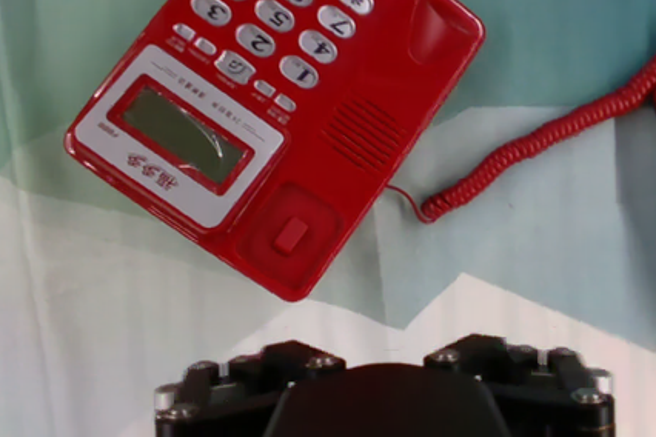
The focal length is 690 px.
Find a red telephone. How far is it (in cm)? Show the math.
Position in the image: (251, 122)
Endpoints: (165, 4), (394, 168)
Span in pixels = √((394 − 165)² + (168 − 4)²) = 282 px
True span ≈ 15.4 cm
Distance = focal length × true span / span in pixels = 690 × 15.4 / 282 = 37.7 cm
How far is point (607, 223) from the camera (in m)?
0.45
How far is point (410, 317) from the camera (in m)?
0.45
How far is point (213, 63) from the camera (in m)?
0.38
